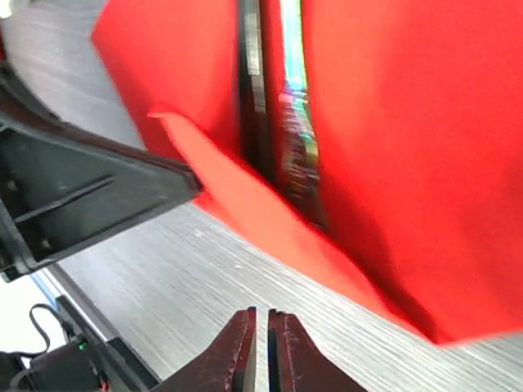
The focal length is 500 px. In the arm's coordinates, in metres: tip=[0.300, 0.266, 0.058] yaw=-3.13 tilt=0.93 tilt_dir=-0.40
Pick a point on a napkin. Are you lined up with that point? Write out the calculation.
Napkin: pixel (463, 134)
Where the gripper would land if lowered vertically: (343, 283)
Error right in the picture ≈ 0.028 m
Error up in the picture ≈ 0.056 m
Picture right, in the arm's axes = (cos(yaw), sin(yaw)) = (cos(-3.13), sin(-3.13)) = (-1.000, -0.012)
Picture up, in the arm's axes = (-sin(yaw), cos(yaw)) = (0.012, -1.000)
Move = error right × picture right + error up × picture up = 0.028 × (-1.000, -0.012) + 0.056 × (0.012, -1.000) = (-0.027, -0.056) m
Target = tip + move = (0.300, 0.266) + (-0.027, -0.056) = (0.273, 0.210) m
Distance to move = √((-0.027)² + (-0.056)²) = 0.062 m
Lined up (within 0.02 m)? 0.062 ≥ 0.02, so no
